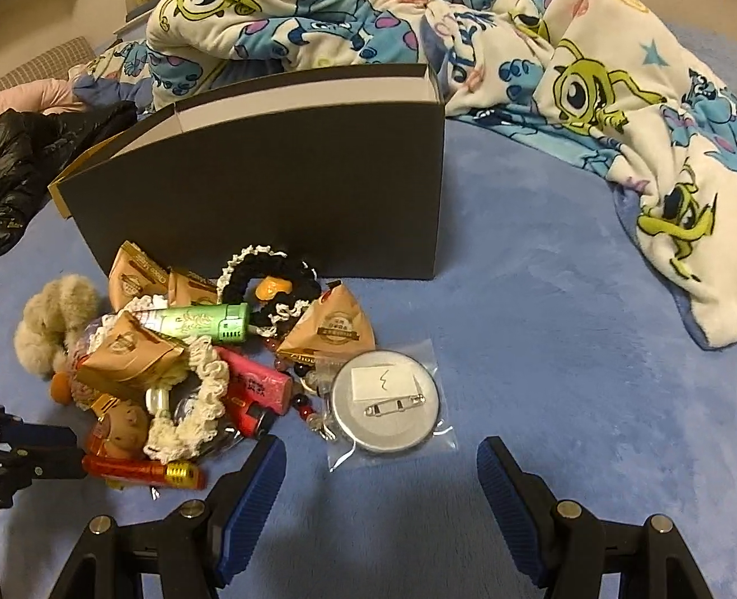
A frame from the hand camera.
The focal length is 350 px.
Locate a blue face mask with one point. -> I can't answer that: there isn't a blue face mask in the photo.
Point to the box, then give the depth in centimetres. -> column 273, row 195, 19 centimetres
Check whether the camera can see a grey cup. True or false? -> false
Where in the image do you see any blanket, and how far from the camera (in centimetres)? -> column 582, row 363, 18 centimetres
